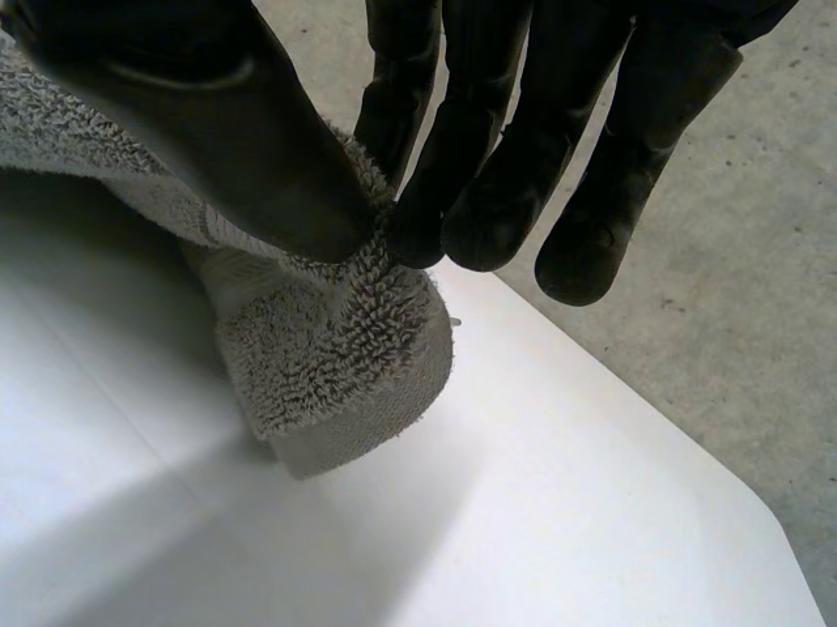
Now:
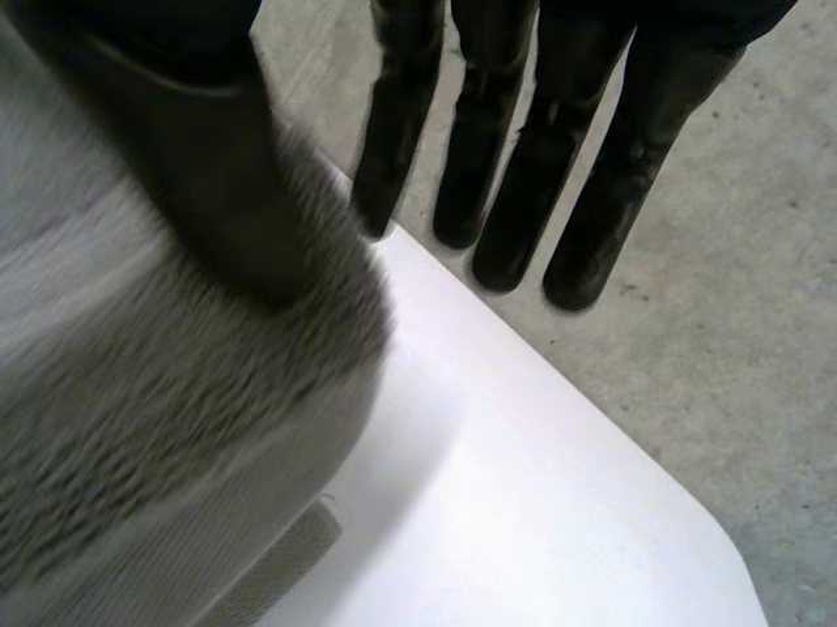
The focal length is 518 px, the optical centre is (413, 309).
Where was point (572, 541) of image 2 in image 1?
[634, 480]
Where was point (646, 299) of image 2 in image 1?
[683, 311]
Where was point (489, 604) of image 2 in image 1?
[584, 499]
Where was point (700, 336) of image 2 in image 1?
[729, 338]
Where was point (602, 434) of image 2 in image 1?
[652, 420]
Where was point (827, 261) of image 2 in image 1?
[829, 273]
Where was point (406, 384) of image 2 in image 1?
[507, 371]
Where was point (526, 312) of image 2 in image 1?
[583, 326]
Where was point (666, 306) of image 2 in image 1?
[699, 315]
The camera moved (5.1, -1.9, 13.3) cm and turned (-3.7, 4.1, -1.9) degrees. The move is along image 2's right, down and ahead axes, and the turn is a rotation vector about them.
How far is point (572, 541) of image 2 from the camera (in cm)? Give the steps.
In image 1: (634, 480)
Lens distortion: small
Without the rotation = (634, 480) rotated by (3.7, -4.1, 1.9) degrees = (583, 446)
Shift in y = 446 − 541 = -95 px
Pixels from centre = 446 − 309 = 137 px
Depth = (focal length × move down − pixels from centre × move ahead) ÷ shift = (518 × (-1.9) − 137 × 13.3) ÷ (-95) = (-984.2 − 1822.1) ÷ (-95) = -2806.3 ÷ (-95) = 29.5 cm
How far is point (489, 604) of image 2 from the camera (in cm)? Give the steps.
In image 1: (584, 499)
Lens distortion: small
Without the rotation = (584, 499) rotated by (3.7, -4.1, 1.9) degrees = (535, 463)
Shift in y = 463 − 604 = -141 px
Pixels from centre = 463 − 309 = 154 px
Depth = (focal length × move down − pixels from centre × move ahead) ÷ shift = (518 × (-1.9) − 154 × 13.3) ÷ (-141) = (-984.2 − 2048.2) ÷ (-141) = -3032.4 ÷ (-141) = 21.5 cm
